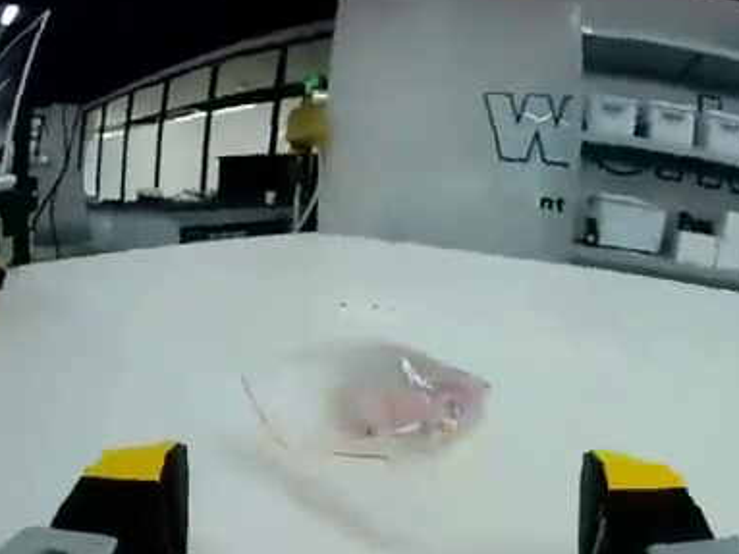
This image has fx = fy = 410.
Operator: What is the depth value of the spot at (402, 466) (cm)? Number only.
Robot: 17.1
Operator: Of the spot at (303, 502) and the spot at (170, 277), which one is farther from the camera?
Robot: spot at (170, 277)
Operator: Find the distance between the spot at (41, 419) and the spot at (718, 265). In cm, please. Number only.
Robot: 244.7
